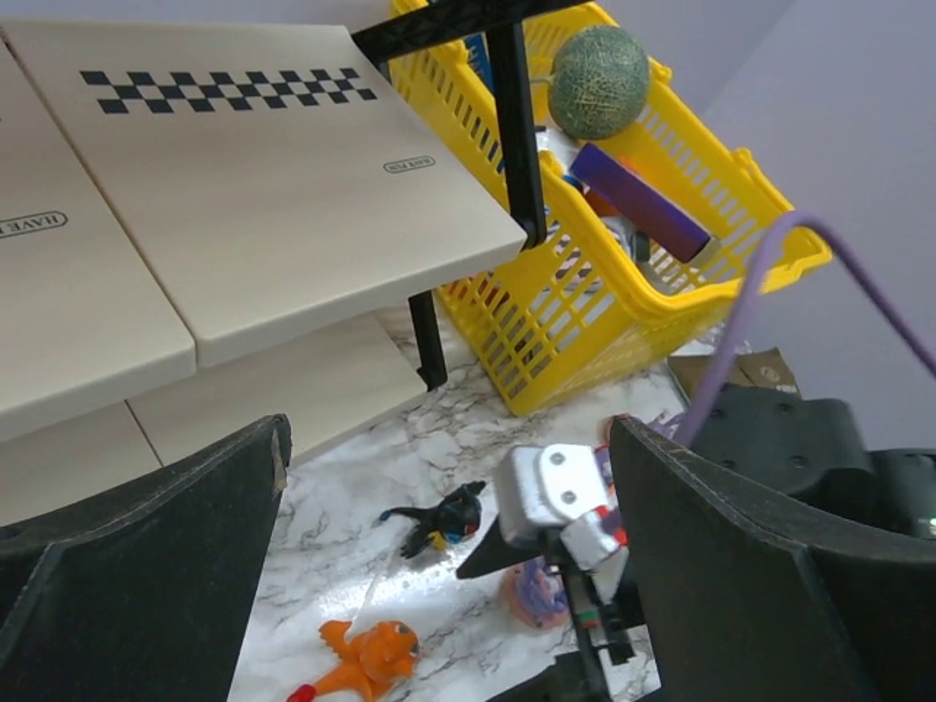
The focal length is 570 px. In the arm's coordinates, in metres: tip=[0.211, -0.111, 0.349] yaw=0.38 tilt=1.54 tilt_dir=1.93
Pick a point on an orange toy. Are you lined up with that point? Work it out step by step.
Orange toy: pixel (382, 654)
Where the gripper would land, going straight down: (270, 663)
Error right in the image ≈ 0.064 m
Error up in the image ≈ 0.001 m
Image right, in the arm's axes = (cos(yaw), sin(yaw)) = (cos(0.38), sin(0.38)) = (0.929, 0.371)
Image up, in the arm's axes = (-sin(yaw), cos(yaw)) = (-0.371, 0.929)
Move = error right · image right + error up · image up = 0.064 · (0.929, 0.371) + 0.001 · (-0.371, 0.929) = (0.059, 0.025) m
Goal = tip + move = (0.211, -0.111) + (0.059, 0.025) = (0.270, -0.086) m
Distance to move = √(0.059² + 0.025²) = 0.064 m
Lined up (within 0.02 m)? 0.064 ≥ 0.02, so no
